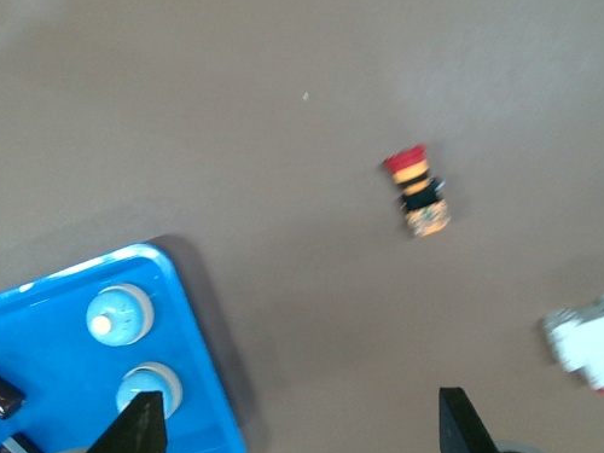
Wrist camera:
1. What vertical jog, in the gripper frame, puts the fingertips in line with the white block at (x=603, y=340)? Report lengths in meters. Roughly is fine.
You'd move 0.07 m down.
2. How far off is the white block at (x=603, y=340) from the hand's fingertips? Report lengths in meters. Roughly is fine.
0.35 m away.
